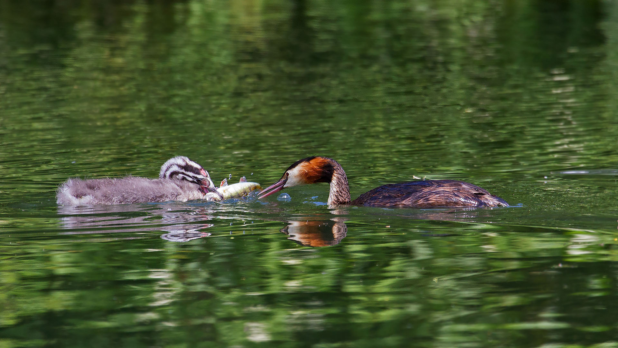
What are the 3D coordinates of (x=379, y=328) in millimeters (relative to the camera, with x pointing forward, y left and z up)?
(11078, -451, -988)

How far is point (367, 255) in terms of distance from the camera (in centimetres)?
1472

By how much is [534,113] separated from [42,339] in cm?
2289

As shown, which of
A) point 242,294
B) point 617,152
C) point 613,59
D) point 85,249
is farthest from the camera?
point 613,59

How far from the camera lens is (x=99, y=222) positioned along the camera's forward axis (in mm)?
17812

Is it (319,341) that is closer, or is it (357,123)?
(319,341)

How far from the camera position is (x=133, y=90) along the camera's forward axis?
136 ft

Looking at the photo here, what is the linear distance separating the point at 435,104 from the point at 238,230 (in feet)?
63.8

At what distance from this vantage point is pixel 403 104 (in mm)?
36531

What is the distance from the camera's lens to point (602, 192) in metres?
19.0

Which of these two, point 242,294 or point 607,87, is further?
point 607,87

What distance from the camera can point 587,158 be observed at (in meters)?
23.6

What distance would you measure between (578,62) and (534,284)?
36.3m

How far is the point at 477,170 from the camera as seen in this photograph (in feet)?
74.7

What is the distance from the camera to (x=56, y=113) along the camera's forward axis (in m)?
35.0

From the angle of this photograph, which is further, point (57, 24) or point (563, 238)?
point (57, 24)

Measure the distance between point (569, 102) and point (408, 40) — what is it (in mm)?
27230

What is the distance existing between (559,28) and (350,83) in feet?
84.5

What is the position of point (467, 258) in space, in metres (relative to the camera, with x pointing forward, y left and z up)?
(14.31, -1.31, -0.70)

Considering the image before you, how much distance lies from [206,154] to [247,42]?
114 ft

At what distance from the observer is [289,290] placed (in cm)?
1268

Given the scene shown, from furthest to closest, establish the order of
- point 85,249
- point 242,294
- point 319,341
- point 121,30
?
1. point 121,30
2. point 85,249
3. point 242,294
4. point 319,341

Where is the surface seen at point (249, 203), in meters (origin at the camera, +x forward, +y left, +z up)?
(19.91, 0.68, -0.34)
